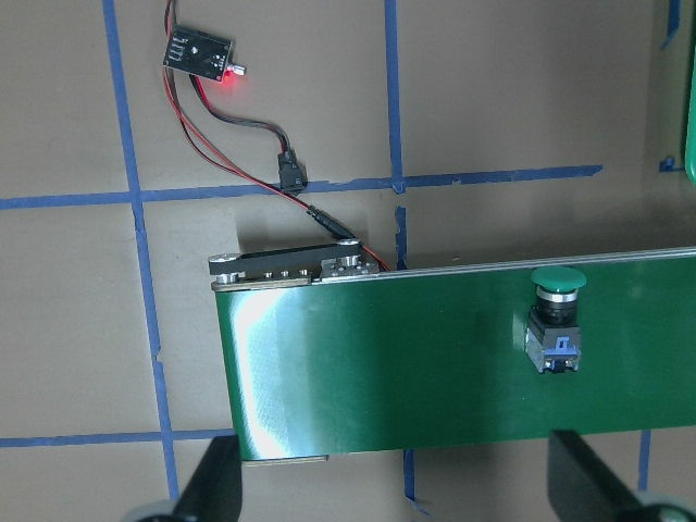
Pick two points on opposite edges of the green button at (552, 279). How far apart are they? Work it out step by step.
Actual size ≈ 3.9 cm
Edge pixels: (532, 279), (585, 279)
Size in pixels = 585 - 532 = 53 px
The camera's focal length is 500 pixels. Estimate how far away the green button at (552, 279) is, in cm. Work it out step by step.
Distance = focal length * actual size / size in pixels = 500 * 3.9 / 53 = 36.8 cm
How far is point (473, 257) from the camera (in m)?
0.472
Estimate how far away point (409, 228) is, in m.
0.467
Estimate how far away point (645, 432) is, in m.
0.505
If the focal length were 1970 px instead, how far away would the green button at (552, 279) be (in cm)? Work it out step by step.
Distance = focal length * actual size / size in pixels = 1970 * 3.9 / 53 = 145.0 cm
